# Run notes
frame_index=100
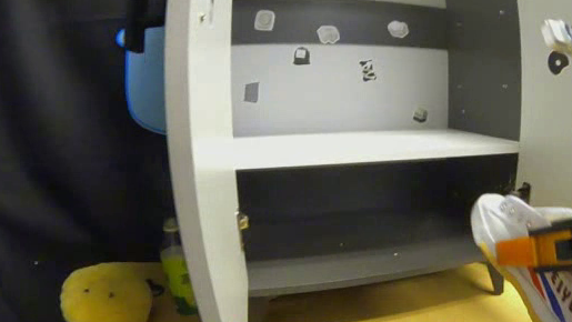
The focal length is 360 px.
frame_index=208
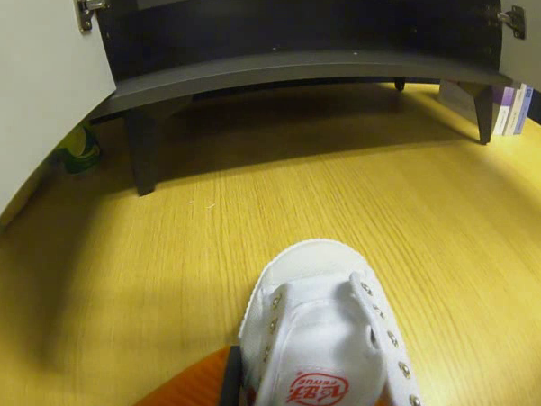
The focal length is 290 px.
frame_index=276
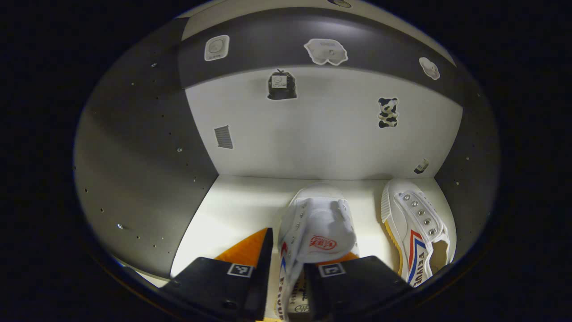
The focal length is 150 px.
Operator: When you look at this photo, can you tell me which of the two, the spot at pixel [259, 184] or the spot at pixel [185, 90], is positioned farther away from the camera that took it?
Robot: spot at pixel [259, 184]
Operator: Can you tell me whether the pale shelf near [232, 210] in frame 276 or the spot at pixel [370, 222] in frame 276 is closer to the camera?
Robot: spot at pixel [370, 222] in frame 276
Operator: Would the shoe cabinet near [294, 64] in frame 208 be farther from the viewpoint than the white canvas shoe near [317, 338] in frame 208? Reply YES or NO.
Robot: YES
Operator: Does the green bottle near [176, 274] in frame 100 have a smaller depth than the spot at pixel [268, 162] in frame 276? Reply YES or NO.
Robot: NO
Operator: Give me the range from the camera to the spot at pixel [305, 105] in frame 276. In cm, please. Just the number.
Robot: 16.4
